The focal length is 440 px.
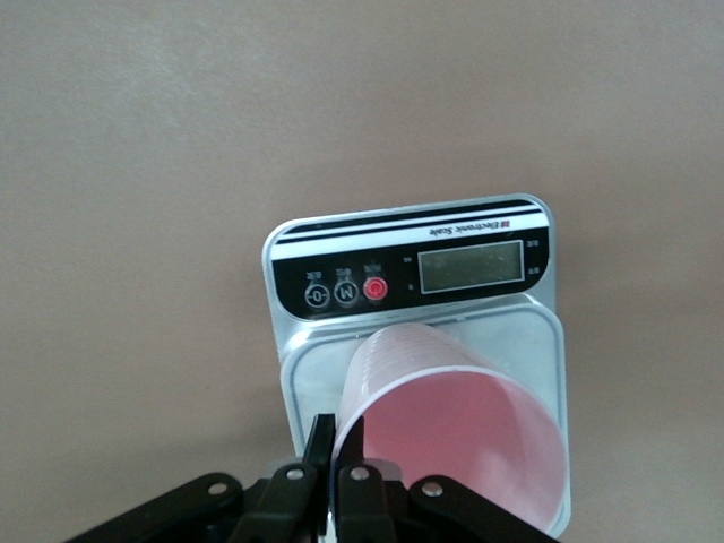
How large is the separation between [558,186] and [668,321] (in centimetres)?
11.4

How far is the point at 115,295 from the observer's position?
0.227 metres

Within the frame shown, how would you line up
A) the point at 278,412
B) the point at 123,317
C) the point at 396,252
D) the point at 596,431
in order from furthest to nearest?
1. the point at 596,431
2. the point at 278,412
3. the point at 123,317
4. the point at 396,252

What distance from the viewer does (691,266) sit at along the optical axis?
0.258 meters

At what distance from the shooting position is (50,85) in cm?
20.2

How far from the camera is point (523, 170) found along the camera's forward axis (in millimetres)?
234

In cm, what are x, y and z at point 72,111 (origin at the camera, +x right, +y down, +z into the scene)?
(-13.8, -7.8, 20.5)

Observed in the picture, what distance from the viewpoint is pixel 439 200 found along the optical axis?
9.19 inches

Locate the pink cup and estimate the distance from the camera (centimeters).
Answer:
(453,437), 19.7 centimeters

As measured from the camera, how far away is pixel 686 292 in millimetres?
262

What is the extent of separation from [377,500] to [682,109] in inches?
10.19

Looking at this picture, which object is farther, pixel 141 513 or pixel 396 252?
pixel 396 252

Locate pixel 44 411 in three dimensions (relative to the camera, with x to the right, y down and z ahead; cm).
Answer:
(-17.5, 7.3, 23.7)

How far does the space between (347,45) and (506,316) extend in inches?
5.99

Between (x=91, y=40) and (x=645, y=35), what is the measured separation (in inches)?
10.71

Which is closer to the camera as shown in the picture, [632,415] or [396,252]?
[396,252]

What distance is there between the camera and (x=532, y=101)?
226 millimetres

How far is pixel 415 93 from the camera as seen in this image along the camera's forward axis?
220 millimetres
